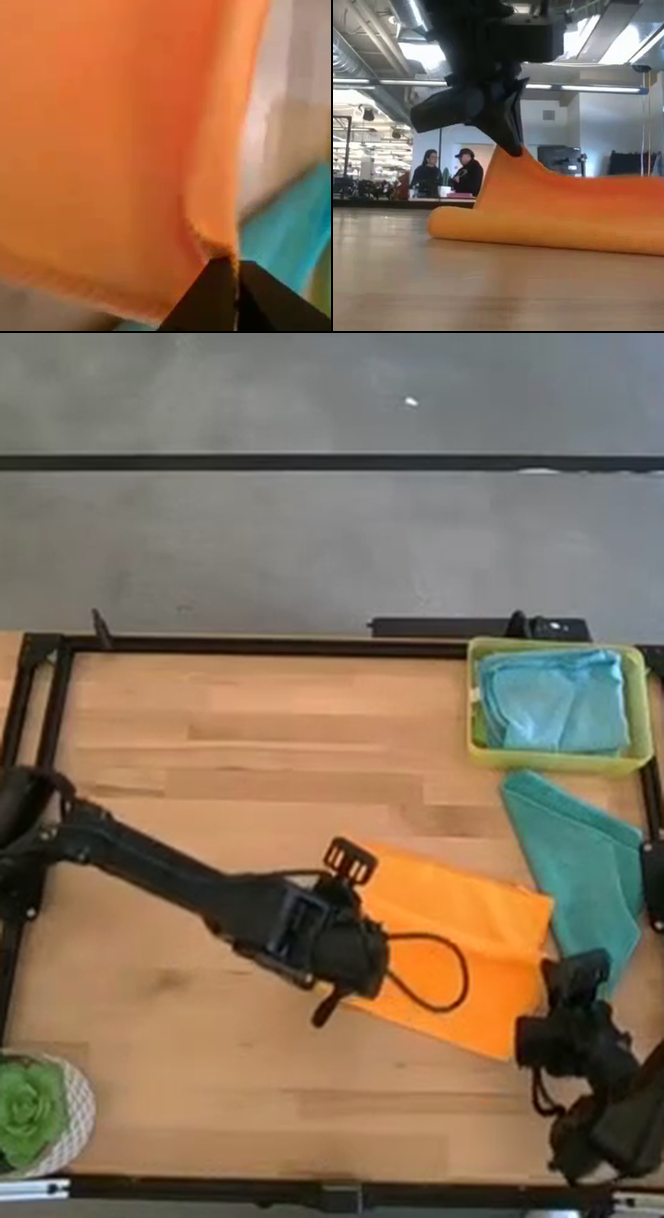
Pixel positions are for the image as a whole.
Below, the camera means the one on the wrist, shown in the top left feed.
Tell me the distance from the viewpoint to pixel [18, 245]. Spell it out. One hundred forty-three millimetres.
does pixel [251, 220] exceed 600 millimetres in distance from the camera No.
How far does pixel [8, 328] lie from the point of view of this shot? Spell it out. One hundred forty-seven millimetres.
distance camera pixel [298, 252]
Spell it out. Three hundred twenty-two millimetres.
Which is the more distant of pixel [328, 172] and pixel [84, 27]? Pixel [328, 172].
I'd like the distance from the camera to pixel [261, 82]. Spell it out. Two hundred seventy-two millimetres.
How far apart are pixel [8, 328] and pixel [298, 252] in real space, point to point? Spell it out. Two hundred twenty-five millimetres.
